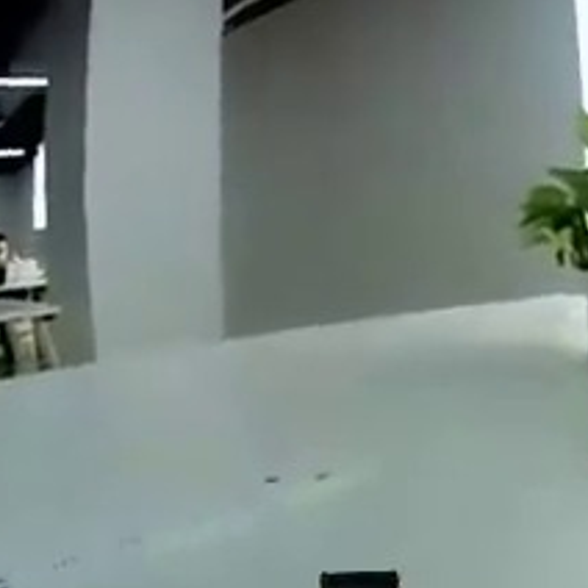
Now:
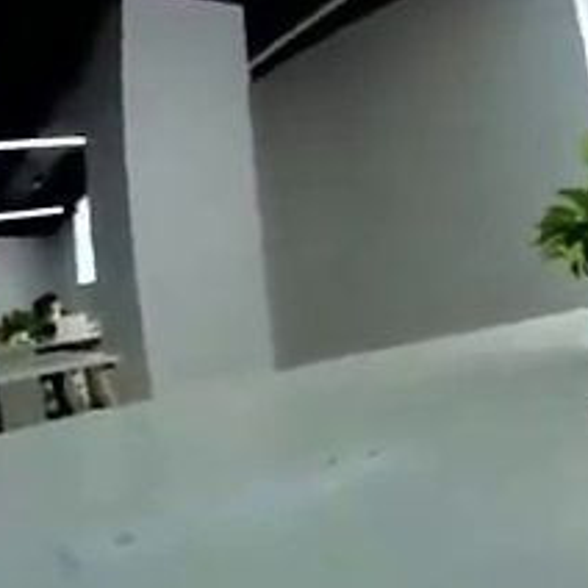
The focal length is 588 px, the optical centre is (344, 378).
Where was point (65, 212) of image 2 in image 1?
[25, 154]
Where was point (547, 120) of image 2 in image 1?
[531, 97]
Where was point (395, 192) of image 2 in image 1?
[364, 157]
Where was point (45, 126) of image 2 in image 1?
[9, 64]
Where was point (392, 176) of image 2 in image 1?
[362, 140]
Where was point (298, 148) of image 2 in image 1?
[267, 104]
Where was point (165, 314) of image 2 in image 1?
[113, 268]
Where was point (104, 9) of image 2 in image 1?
out of view
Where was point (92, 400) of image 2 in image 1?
[38, 355]
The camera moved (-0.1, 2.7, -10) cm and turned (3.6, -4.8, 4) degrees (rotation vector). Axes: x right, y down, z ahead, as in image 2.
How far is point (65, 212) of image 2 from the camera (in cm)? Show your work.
Same point in image 1: (25, 154)
Lens distortion: too large to triangulate
Depth ~ 454.0 cm
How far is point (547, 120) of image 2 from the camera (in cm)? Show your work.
Same point in image 1: (531, 97)
Lens distortion: too large to triangulate
Depth ~ 220.4 cm
